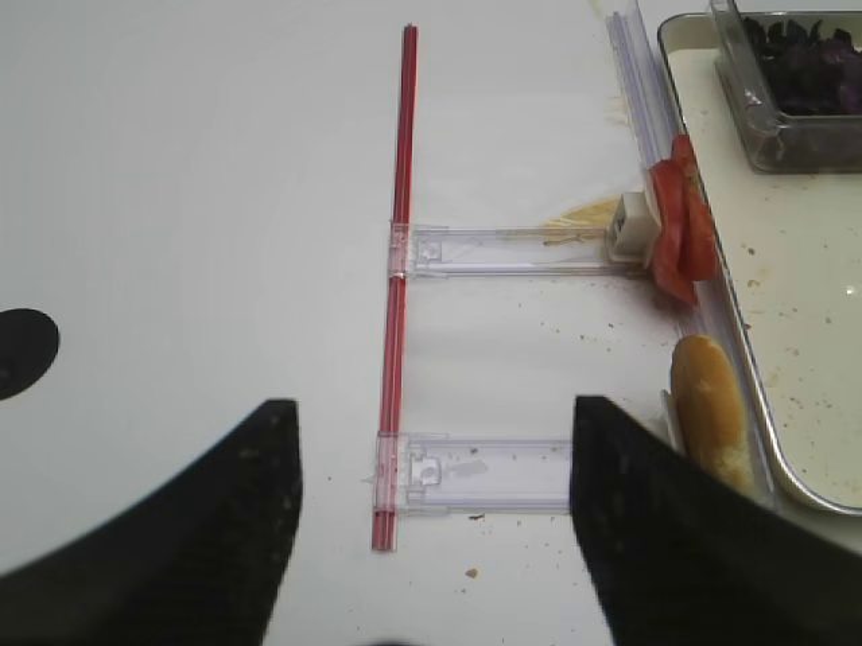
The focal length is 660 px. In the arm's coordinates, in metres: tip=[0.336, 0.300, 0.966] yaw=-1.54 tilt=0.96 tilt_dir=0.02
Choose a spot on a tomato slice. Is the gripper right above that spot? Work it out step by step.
Tomato slice: pixel (668, 181)
Spot straight below the gripper: (427, 615)
Gap right in the picture ~ 0.135 m
Gap up in the picture ~ 0.211 m
Picture right, in the arm's axes = (cos(yaw), sin(yaw)) = (cos(-1.54), sin(-1.54)) = (0.031, -1.000)
Picture up, in the arm's axes = (-sin(yaw), cos(yaw)) = (1.000, 0.031)
Move = gap right * picture right + gap up * picture up = 0.135 * (0.031, -1.000) + 0.211 * (1.000, 0.031) = (0.215, -0.128) m
Target = tip + move = (0.336, 0.300) + (0.215, -0.128) = (0.551, 0.172) m
Length of the move = sqrt(0.215**2 + (-0.128)**2) = 0.250 m
Lined up (within 0.02 m)? 0.250 >= 0.02, so no
